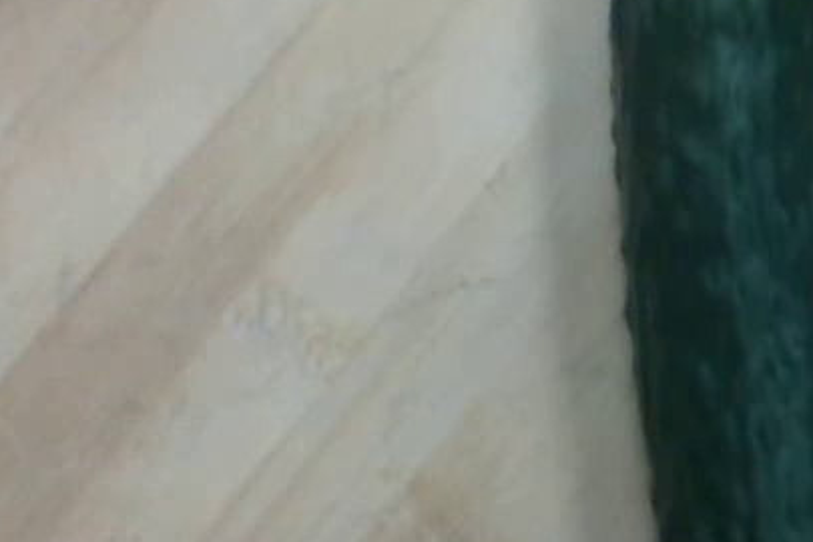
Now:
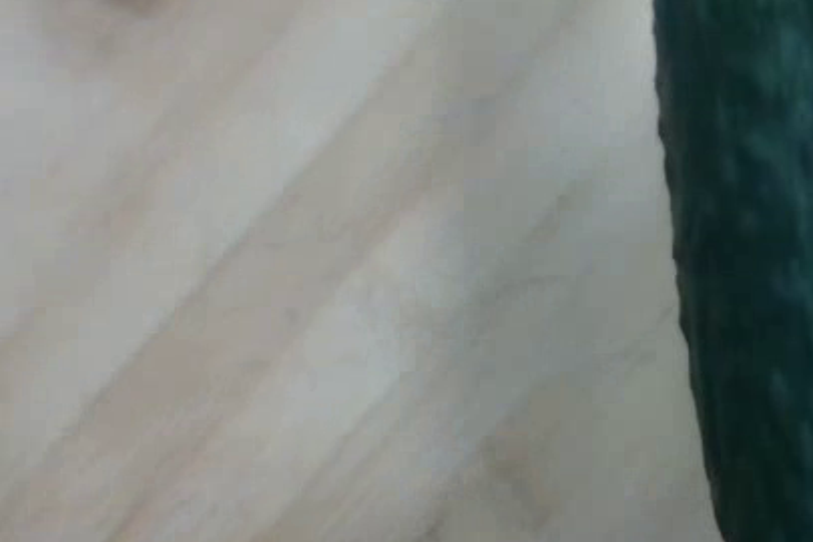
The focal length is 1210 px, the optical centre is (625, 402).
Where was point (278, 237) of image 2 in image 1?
[148, 252]
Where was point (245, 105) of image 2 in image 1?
[103, 97]
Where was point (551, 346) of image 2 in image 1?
[486, 362]
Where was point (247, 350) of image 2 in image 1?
[117, 389]
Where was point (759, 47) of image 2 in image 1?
moved
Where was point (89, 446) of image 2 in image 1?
out of view
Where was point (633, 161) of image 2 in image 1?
[572, 135]
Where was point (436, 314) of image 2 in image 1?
[345, 332]
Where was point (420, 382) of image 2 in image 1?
[329, 415]
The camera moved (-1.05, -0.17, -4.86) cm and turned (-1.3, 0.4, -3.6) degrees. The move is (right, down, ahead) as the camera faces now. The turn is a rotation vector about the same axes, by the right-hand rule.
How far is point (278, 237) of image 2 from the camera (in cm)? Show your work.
Same point in image 1: (148, 252)
Lens distortion: small
Corrected for the turn = (148, 252) rotated by (1.3, -0.4, 3.6) degrees = (148, 193)
Shift in x = 148 - 278 = -130 px
Pixels from centre = 148 - 625 = -477 px
Depth = (focal length * move right - pixels from centre * move ahead) / shift = (1210 * (-1.05) - (-477) * (-4.86)) / (-130) = (-1270.5 - 2318.22) / (-130) = -3588.72 / (-130) = 27.6 cm
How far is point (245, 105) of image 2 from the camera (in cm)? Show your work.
Same point in image 1: (103, 97)
Lens distortion: small
Corrected for the turn = (103, 97) rotated by (1.3, -0.4, 3.6) degrees = (111, 34)
Shift in x = 111 - 245 = -134 px
Pixels from centre = 111 - 625 = -514 px
Depth = (focal length * move right - pixels from centre * move ahead) / shift = (1210 * (-1.05) - (-514) * (-4.86)) / (-134) = (-1270.5 - 2498.04) / (-134) = -3768.54 / (-134) = 28.1 cm
